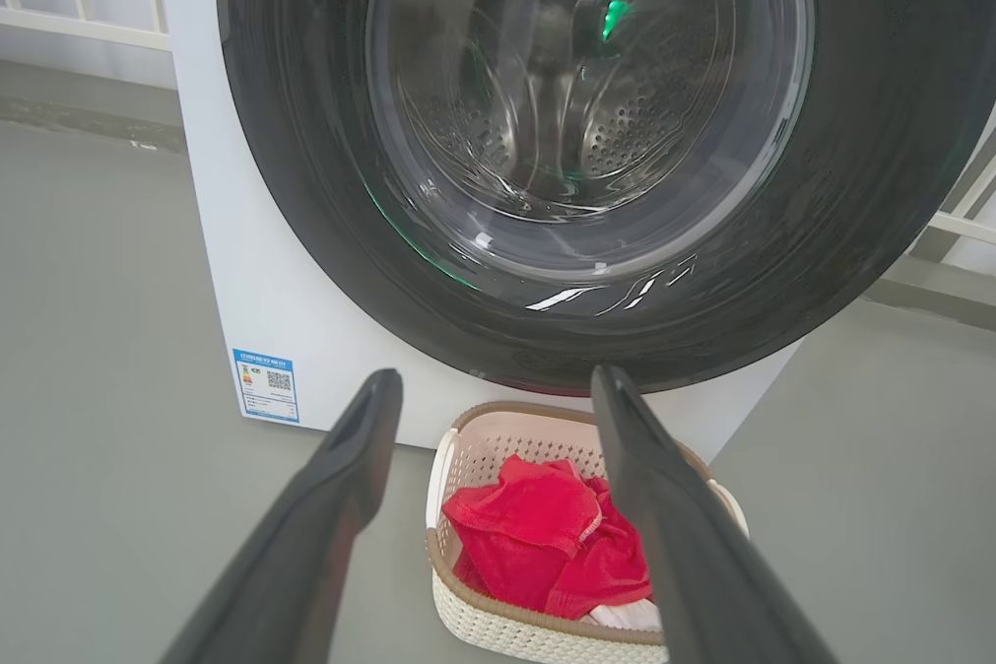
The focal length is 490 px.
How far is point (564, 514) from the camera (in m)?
0.43
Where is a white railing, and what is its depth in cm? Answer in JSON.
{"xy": [143, 36], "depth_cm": 102.6}
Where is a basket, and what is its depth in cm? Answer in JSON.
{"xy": [541, 433], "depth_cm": 53.6}
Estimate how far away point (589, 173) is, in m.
0.42
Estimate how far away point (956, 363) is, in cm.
102.5
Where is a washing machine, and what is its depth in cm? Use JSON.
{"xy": [559, 165], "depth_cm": 42.1}
